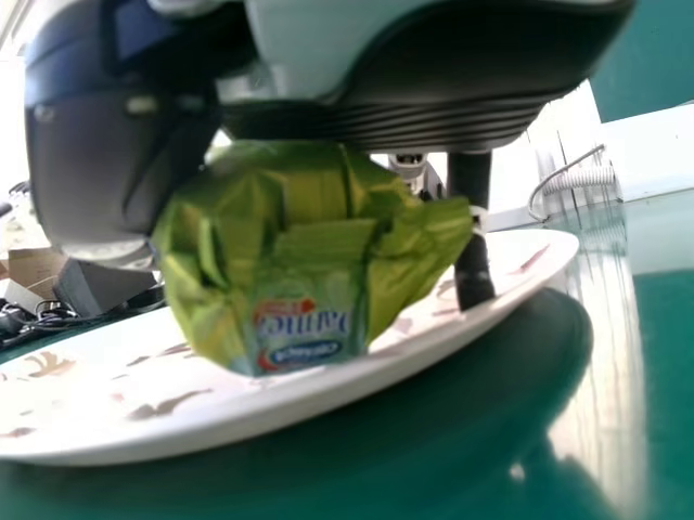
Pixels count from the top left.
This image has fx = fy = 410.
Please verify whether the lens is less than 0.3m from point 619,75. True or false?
false
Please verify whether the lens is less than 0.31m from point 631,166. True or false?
false
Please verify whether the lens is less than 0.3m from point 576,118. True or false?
false
